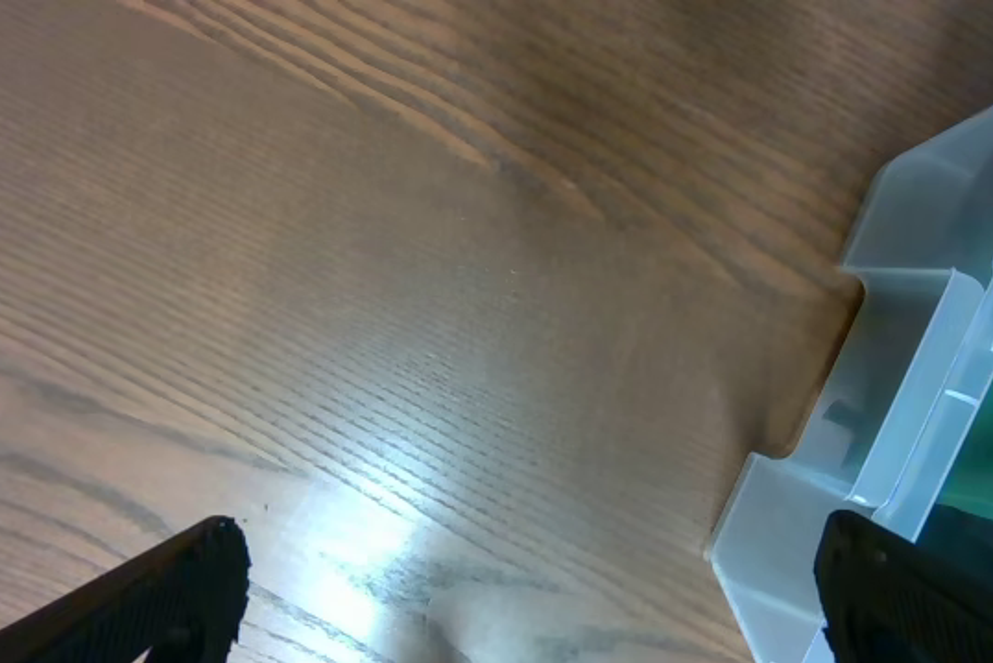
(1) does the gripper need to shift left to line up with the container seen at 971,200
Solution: No.
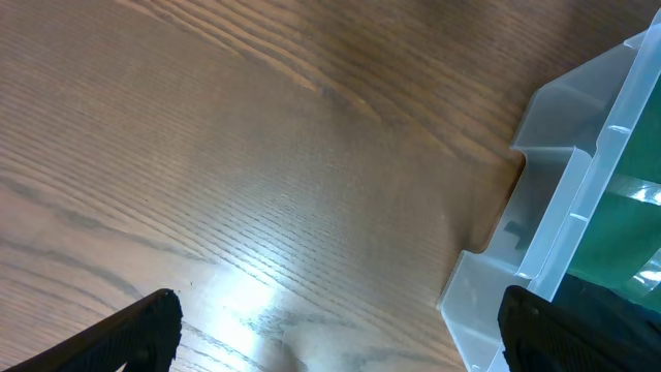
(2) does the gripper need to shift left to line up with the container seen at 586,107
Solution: No.
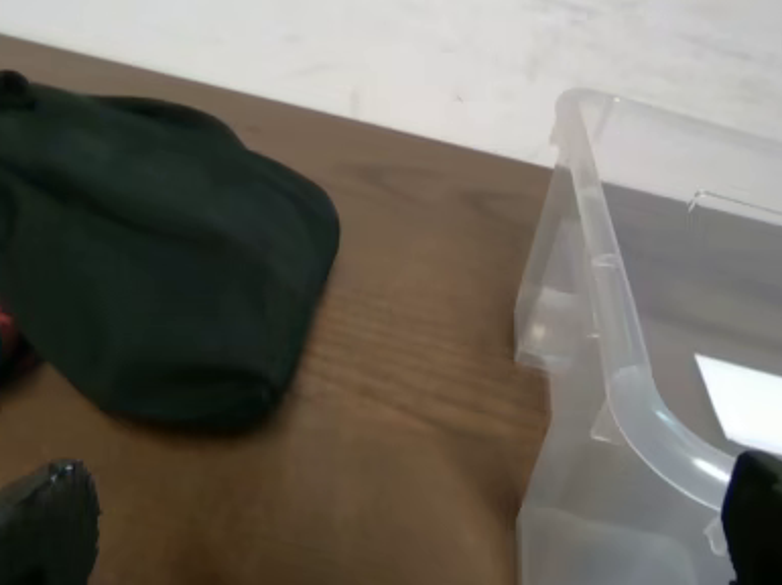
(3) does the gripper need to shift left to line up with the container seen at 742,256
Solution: No.
